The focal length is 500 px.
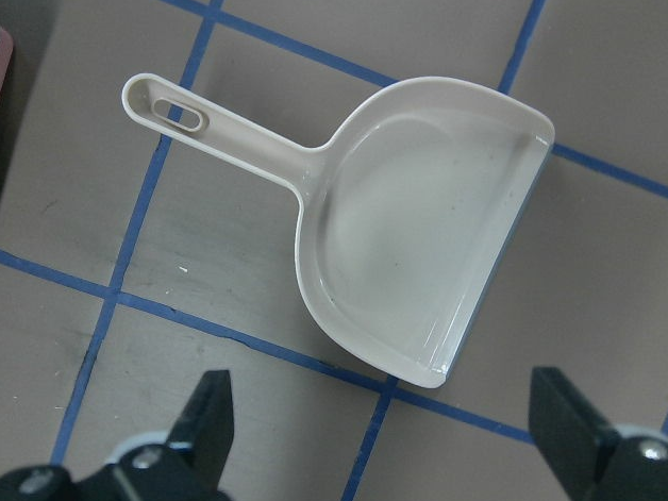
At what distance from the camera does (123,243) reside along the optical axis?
403mm

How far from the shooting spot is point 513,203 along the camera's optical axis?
0.40 metres

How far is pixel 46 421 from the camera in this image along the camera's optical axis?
0.41 metres

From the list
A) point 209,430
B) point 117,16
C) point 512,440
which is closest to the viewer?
point 209,430

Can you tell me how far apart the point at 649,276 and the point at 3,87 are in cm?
54.5

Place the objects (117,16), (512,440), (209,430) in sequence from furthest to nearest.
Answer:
(512,440)
(117,16)
(209,430)

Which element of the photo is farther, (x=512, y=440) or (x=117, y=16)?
(x=512, y=440)

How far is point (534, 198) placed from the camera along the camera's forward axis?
1.327 feet

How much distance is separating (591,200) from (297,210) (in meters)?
0.24

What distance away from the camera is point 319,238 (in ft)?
1.33

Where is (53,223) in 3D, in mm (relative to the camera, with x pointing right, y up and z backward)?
(-224, 21, -402)

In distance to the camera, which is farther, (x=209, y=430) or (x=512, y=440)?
(x=512, y=440)

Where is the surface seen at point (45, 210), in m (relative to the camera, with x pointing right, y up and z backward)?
(-0.230, 0.032, -0.401)

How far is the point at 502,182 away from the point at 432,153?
0.06 m

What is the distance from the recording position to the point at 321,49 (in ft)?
1.29

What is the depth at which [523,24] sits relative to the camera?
0.39 meters

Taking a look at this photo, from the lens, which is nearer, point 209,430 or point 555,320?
point 209,430

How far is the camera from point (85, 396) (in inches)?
16.21

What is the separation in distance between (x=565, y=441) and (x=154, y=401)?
0.37 m

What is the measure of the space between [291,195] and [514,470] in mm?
300

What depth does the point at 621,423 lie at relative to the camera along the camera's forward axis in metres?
0.42

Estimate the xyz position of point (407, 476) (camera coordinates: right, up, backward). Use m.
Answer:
(0.063, -0.191, -0.420)

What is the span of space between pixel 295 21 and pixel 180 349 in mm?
279
